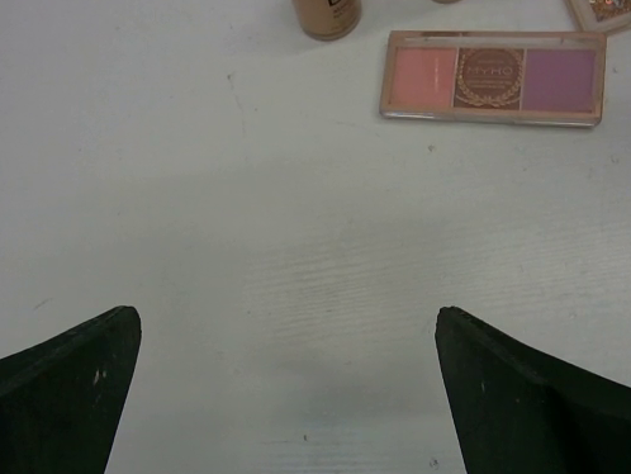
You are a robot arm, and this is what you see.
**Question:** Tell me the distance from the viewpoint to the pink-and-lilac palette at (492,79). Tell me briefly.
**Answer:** Around 25.3 cm.

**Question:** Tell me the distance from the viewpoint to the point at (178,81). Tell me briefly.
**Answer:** Around 30.0 cm.

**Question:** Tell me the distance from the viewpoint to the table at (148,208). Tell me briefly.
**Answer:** Around 28.5 cm.

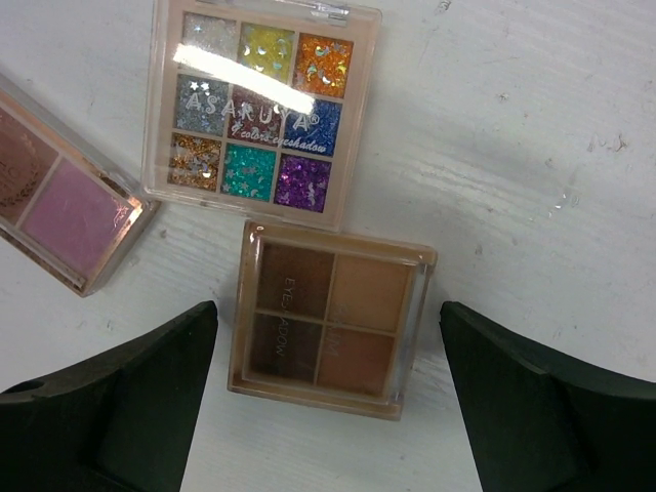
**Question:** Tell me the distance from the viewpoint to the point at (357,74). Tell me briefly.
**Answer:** Around 12.9 cm.

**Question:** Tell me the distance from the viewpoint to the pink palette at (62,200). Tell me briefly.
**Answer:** Around 14.4 cm.

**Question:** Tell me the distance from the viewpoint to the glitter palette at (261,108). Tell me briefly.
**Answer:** Around 13.3 cm.

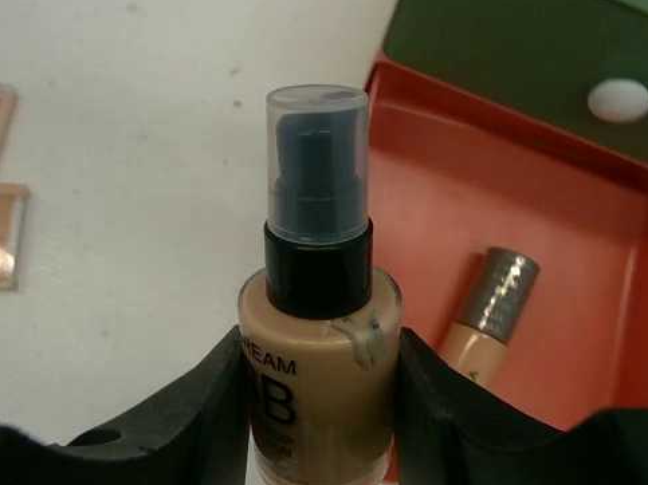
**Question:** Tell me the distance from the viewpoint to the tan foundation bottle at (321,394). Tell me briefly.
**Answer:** Around 10.9 cm.

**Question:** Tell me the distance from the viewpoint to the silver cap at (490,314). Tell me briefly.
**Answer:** Around 26.9 cm.

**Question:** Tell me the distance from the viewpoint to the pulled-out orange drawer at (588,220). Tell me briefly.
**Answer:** Around 30.7 cm.

